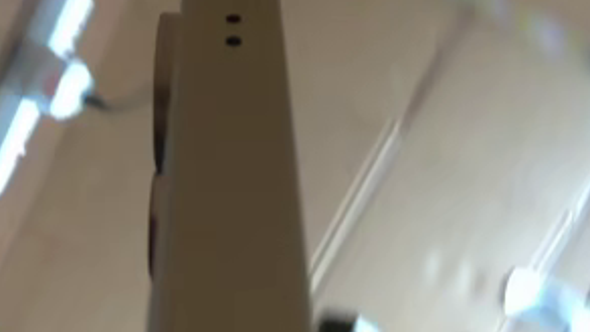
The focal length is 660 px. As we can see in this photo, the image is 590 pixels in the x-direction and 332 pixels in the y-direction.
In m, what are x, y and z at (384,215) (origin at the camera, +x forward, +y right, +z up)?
(1.049, 0.135, -0.075)

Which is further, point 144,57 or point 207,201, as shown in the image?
point 144,57

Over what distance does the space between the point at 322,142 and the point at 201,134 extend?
928 mm

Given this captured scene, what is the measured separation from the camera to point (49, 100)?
533 mm

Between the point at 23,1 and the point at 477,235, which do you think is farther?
the point at 477,235

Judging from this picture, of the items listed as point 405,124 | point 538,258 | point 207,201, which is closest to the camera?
point 207,201

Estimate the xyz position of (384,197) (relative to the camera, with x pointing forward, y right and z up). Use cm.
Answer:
(104.3, 13.5, -4.7)

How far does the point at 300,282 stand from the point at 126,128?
3.063 ft

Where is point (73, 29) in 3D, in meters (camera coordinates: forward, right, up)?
(0.544, -0.191, 0.118)

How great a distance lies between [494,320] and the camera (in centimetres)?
110.3

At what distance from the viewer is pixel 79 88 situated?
561 mm

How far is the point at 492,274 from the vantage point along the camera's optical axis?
1.088 m

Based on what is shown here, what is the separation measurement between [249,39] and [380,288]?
99.7cm

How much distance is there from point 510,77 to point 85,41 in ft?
2.081

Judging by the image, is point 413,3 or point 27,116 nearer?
point 27,116

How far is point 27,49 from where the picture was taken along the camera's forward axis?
0.532m

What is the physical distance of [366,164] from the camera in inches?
40.56

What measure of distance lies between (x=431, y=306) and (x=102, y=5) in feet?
2.269

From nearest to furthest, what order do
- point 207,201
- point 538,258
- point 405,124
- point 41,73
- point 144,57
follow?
point 207,201 < point 41,73 < point 144,57 < point 405,124 < point 538,258

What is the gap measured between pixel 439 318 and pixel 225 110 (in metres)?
1.056

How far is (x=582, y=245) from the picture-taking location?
1.097m

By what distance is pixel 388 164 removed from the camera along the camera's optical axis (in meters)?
1.035

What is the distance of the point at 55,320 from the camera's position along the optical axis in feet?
3.308
